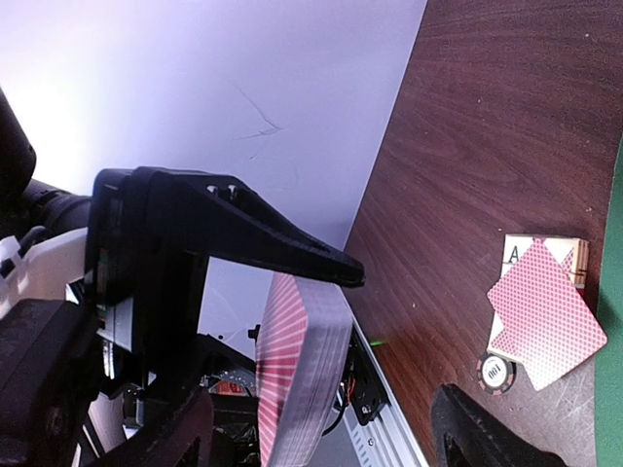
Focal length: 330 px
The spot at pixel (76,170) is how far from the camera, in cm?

44.8 centimeters

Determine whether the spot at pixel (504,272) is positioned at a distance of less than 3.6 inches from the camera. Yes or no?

no

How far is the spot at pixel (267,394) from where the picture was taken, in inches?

4.4 inches

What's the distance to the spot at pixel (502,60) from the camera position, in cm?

25.4 centimeters

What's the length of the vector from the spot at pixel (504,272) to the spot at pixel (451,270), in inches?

3.3 inches

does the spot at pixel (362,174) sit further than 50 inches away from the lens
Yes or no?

no

